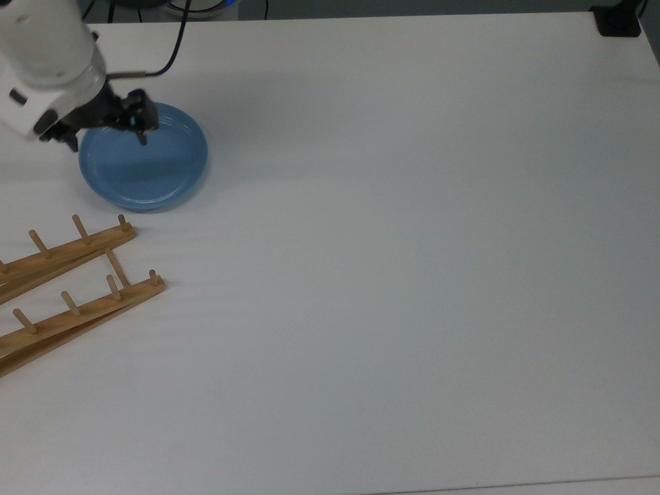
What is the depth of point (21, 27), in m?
0.522
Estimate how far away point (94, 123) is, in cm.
70.8
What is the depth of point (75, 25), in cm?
56.9
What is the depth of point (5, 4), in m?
0.501
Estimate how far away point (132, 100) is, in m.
0.735
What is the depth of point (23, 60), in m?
0.562
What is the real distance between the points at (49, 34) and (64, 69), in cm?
5.6
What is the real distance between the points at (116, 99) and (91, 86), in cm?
9.1
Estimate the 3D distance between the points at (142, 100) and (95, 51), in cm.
11.5
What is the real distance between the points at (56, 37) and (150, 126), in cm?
23.6
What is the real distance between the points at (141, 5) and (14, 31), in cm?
13.0
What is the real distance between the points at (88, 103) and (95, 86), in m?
0.030
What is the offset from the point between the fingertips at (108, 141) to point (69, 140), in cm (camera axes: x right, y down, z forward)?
-4.4, 0.5, -3.5
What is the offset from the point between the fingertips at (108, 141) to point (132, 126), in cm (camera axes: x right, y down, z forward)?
4.3, -0.8, -5.8
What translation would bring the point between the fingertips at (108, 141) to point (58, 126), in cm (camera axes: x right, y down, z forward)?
-5.5, -1.1, -4.6
